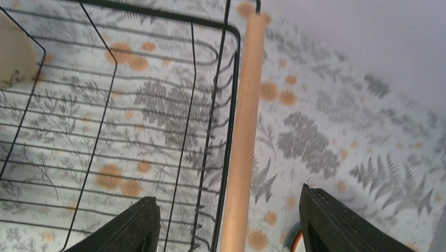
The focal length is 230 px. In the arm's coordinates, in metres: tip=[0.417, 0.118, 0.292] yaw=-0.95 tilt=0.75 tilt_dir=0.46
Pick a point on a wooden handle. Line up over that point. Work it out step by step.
Wooden handle: at (241, 142)
Where the gripper would land: (206, 200)
Error right in the image: about 0.022 m
Error up in the image: about 0.047 m
Image right, in the arm's axes = (cos(yaw), sin(yaw)) = (cos(-0.95), sin(-0.95)) = (0.582, -0.813)
Image up, in the arm's axes = (-sin(yaw), cos(yaw)) = (0.813, 0.582)
Move = error right * image right + error up * image up = 0.022 * (0.582, -0.813) + 0.047 * (0.813, 0.582) = (0.051, 0.009) m
Target = tip + move = (0.417, 0.118) + (0.051, 0.009) = (0.468, 0.127) m
Distance to move = sqrt(0.051^2 + 0.009^2) = 0.052 m
Lined up to begin with (within 0.02 m)? 0.052 >= 0.02, so no
